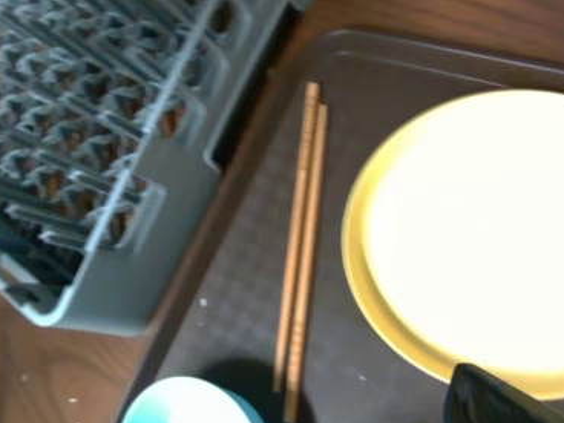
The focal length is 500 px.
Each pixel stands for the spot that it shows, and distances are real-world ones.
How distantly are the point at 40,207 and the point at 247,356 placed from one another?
260 mm

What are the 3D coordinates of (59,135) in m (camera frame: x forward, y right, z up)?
(0.490, -0.231, 0.080)

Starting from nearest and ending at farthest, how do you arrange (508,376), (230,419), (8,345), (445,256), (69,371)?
1. (508,376)
2. (445,256)
3. (230,419)
4. (69,371)
5. (8,345)

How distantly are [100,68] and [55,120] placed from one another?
73mm

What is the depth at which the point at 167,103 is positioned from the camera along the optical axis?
346 mm

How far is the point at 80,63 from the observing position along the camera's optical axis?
0.499 meters

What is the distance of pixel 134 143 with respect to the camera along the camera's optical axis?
0.456 metres

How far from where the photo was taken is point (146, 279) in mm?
397

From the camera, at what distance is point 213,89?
382 mm

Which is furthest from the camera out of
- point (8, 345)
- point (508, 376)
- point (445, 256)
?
point (8, 345)

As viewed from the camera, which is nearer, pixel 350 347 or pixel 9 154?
pixel 350 347

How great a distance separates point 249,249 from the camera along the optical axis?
401 millimetres

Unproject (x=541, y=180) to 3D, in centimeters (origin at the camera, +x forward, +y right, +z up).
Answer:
(33.6, 15.8, 1.9)

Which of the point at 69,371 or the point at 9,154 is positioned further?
the point at 9,154

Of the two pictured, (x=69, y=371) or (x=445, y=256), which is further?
(x=69, y=371)

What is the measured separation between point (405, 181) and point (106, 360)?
297 mm

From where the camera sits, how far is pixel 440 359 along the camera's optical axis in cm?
32.9

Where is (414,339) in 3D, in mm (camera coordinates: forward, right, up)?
(339, 84, -83)

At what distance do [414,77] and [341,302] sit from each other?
0.173 metres

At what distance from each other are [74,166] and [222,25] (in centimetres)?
20.8

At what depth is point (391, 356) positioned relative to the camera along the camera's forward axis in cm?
34.4

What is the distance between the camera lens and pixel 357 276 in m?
0.352

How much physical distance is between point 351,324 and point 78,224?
26.8 centimetres
